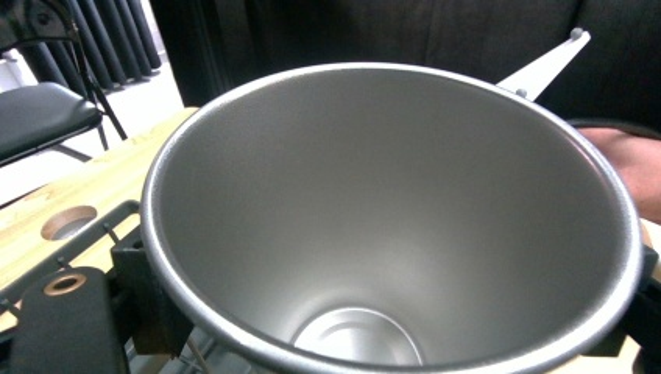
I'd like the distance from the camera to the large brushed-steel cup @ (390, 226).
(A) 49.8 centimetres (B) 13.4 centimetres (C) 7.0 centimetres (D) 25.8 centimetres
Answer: (B) 13.4 centimetres
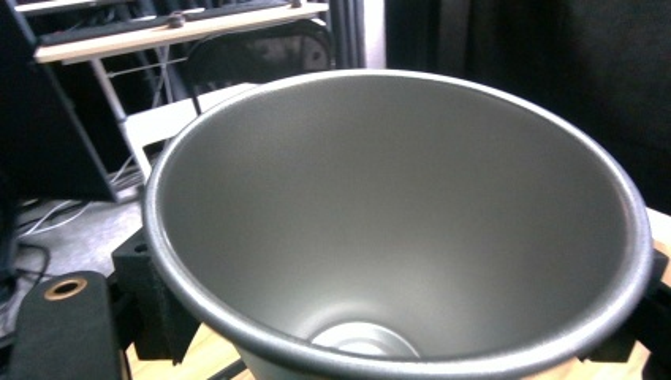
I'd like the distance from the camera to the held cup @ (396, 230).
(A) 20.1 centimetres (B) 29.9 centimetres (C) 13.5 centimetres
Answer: (C) 13.5 centimetres
